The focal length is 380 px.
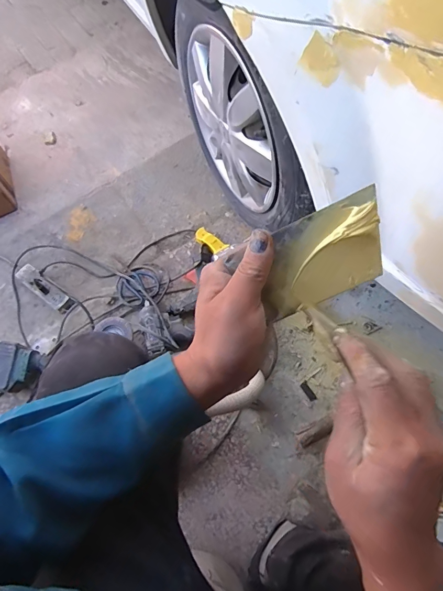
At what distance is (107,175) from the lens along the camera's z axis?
1169mm

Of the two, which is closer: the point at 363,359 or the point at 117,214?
the point at 363,359

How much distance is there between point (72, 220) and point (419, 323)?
977 mm

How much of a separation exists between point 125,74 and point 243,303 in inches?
59.95

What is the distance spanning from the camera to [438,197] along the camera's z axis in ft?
1.320

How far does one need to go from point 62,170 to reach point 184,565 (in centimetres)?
116.9

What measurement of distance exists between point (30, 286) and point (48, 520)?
31.99 inches

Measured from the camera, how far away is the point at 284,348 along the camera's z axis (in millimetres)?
929

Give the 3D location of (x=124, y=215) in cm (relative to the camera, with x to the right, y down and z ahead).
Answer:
(-28.1, -23.2, 109.5)

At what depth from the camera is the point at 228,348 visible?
1.003 feet

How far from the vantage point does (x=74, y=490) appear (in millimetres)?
321

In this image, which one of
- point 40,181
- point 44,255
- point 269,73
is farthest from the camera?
point 40,181

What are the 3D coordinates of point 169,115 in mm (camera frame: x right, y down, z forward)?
(-172, -603, 1259)

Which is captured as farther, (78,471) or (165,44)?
(165,44)

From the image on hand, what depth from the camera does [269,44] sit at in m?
0.458

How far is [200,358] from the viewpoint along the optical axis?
0.317 metres

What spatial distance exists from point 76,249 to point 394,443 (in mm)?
984

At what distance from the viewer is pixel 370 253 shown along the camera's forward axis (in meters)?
0.309

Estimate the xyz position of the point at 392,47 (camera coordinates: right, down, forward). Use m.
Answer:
(0.159, -0.230, 0.350)

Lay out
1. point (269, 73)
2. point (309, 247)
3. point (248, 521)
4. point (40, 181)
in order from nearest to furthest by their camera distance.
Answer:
point (309, 247), point (269, 73), point (248, 521), point (40, 181)

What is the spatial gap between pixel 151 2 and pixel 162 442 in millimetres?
898

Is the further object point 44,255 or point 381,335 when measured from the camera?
point 44,255

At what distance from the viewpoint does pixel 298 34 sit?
0.418 m
